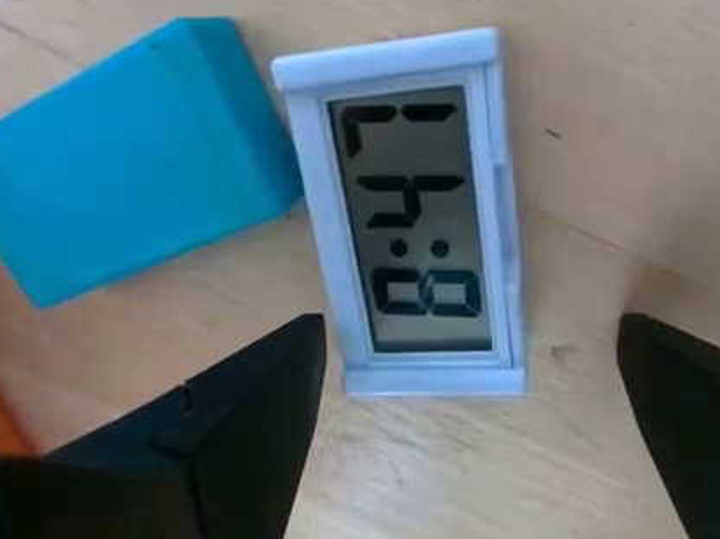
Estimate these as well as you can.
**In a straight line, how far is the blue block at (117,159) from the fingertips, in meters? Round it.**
roughly 0.07m

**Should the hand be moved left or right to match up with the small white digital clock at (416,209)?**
left

